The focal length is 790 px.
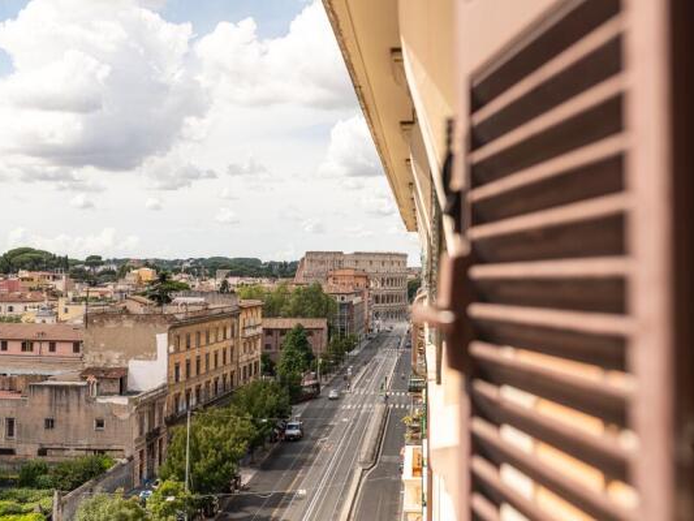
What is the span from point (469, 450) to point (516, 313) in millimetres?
429

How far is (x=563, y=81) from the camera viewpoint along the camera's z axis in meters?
1.37

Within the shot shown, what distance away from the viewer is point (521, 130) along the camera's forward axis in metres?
1.50

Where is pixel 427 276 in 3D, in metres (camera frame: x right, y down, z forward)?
(0.96, 0.19, 9.30)

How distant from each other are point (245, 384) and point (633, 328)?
40.6 m

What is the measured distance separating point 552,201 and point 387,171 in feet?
40.1

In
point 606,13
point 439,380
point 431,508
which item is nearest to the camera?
point 606,13

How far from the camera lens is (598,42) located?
1206 mm

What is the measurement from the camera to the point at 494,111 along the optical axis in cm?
166

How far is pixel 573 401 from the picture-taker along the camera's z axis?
1295mm

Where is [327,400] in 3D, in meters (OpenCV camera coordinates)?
(-1.26, 9.07, 50.92)

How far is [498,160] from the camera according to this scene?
5.41ft

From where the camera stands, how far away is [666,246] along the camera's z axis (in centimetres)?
97

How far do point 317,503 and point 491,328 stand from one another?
27615mm

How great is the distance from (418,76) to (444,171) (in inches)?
66.8

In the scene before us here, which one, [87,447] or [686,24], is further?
[87,447]

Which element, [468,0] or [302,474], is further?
[302,474]

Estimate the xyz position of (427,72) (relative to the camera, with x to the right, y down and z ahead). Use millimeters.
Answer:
(363, -847, 3532)

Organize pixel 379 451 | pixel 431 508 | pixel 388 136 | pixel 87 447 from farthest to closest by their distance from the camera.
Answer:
pixel 379 451, pixel 87 447, pixel 388 136, pixel 431 508

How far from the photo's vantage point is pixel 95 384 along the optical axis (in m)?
28.8

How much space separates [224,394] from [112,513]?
1864 centimetres

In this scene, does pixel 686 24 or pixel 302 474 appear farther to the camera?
pixel 302 474

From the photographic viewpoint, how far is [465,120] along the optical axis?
1.80 m
